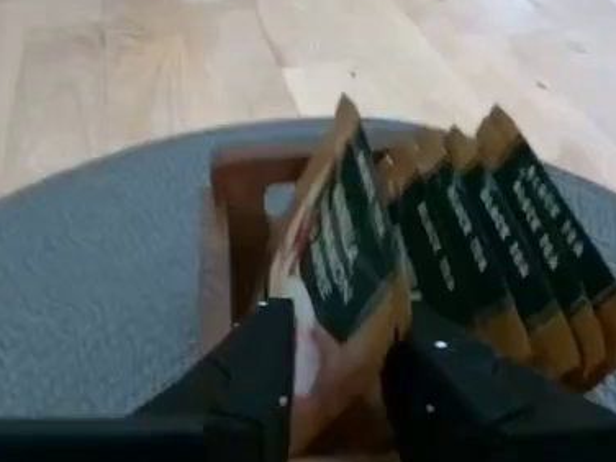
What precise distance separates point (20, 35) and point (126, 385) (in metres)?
0.250

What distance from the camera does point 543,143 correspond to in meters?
0.258

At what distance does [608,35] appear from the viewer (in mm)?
333

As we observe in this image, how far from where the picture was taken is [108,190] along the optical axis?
0.225 metres

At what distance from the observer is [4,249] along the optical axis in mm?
202

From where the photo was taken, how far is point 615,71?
0.997ft

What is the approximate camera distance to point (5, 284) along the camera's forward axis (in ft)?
0.629

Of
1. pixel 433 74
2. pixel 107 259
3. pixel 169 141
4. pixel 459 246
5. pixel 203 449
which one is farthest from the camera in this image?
pixel 433 74

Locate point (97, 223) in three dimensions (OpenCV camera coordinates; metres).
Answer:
(-0.086, -0.003, 0.213)

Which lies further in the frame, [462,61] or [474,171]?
[462,61]

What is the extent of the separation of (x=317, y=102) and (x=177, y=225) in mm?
105

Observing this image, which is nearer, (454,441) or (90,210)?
(454,441)

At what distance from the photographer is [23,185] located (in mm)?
226

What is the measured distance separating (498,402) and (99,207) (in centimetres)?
19.3

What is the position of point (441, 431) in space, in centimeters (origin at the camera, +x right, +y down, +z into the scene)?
(1.8, 2.8, 7.5)

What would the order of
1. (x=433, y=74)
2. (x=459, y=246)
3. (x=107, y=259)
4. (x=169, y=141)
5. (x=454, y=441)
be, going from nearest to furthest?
(x=454, y=441) < (x=459, y=246) < (x=107, y=259) < (x=169, y=141) < (x=433, y=74)

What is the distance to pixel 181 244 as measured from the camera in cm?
20.7

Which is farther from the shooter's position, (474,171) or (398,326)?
(474,171)

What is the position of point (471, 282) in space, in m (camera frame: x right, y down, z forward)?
(0.035, 0.011, 0.118)

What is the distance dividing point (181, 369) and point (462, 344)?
11.5cm

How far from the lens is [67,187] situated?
0.226m

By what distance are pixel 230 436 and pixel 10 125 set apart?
26.2cm

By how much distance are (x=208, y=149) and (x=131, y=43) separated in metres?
0.114
